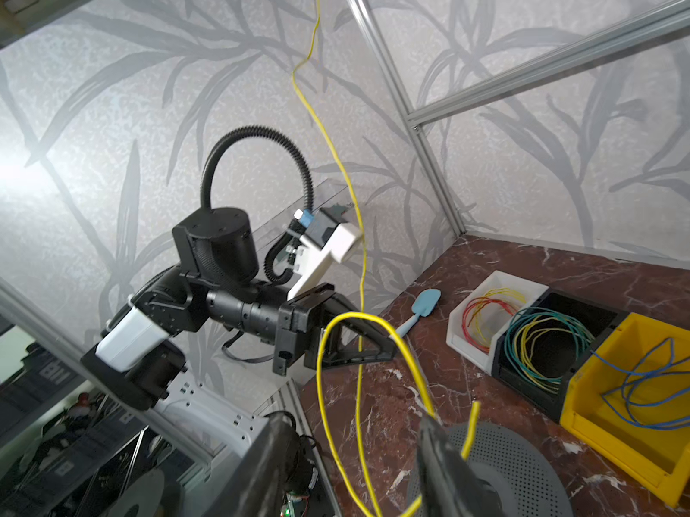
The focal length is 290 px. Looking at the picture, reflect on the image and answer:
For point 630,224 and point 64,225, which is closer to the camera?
point 630,224

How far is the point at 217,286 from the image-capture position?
0.963 feet

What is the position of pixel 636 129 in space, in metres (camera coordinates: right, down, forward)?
(0.484, -0.200, 0.480)

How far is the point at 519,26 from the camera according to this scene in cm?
52.5

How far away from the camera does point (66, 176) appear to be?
62.7 cm

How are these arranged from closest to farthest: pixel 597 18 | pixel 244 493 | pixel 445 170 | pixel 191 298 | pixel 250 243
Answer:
1. pixel 244 493
2. pixel 250 243
3. pixel 191 298
4. pixel 597 18
5. pixel 445 170

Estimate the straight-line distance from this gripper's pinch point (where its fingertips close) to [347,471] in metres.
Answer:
0.58

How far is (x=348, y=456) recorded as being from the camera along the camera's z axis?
1.953 feet

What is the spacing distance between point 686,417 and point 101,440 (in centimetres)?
250.8

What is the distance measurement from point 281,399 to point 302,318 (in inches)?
27.66

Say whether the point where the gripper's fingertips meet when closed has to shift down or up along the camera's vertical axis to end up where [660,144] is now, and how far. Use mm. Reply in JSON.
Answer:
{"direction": "up", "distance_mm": 224}

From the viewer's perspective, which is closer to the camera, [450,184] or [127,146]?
[127,146]

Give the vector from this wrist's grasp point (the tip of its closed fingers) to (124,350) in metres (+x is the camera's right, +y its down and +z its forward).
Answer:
(-0.286, 0.060, 0.286)

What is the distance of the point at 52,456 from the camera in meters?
1.73

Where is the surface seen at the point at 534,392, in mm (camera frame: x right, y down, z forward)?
(295, 196, 449)

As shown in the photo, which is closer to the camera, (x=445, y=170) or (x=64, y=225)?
(x=64, y=225)

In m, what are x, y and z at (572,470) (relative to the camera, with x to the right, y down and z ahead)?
(0.309, 0.270, 0.390)

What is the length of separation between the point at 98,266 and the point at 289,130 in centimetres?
54.4

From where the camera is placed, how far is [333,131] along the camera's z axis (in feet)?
2.69

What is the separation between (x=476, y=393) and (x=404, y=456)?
0.17 metres

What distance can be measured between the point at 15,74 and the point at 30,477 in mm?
2228

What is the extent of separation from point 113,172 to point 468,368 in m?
0.86

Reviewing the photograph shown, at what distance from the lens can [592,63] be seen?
1.556ft

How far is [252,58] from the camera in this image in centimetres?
71.5

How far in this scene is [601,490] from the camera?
36.2 centimetres

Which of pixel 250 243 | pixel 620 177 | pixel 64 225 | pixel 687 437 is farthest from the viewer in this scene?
pixel 64 225

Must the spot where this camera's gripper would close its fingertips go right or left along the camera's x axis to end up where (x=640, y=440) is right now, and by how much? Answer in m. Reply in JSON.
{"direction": "right", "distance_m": 0.385}
